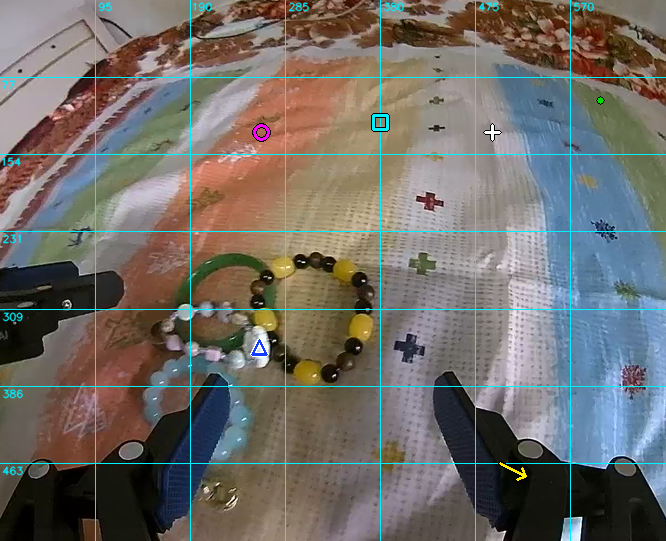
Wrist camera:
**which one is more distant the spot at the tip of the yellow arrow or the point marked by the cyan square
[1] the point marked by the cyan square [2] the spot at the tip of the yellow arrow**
1

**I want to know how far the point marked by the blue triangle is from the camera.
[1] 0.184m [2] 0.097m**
1

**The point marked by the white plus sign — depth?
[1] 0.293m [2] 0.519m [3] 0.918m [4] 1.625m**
1

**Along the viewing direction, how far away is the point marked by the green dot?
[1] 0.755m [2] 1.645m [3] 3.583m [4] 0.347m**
4

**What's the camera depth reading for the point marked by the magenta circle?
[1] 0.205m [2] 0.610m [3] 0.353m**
3

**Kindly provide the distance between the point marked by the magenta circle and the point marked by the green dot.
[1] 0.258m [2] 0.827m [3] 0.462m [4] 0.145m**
3

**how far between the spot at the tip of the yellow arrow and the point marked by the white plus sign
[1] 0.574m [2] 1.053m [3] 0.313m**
3

